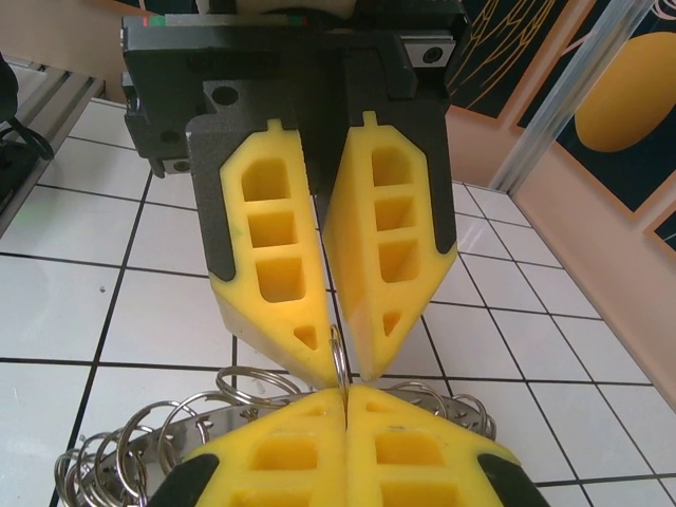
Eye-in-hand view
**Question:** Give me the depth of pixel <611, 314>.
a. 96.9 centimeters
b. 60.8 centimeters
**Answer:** b

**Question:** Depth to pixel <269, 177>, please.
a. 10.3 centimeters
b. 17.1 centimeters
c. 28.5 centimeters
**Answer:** a

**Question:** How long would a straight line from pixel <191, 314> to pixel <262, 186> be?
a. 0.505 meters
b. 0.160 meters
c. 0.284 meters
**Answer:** c

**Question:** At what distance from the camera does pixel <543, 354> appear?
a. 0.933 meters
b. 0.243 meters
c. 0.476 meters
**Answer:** c

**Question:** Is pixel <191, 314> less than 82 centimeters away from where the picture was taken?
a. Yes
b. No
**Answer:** a

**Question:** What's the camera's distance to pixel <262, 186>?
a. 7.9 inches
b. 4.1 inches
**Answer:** b

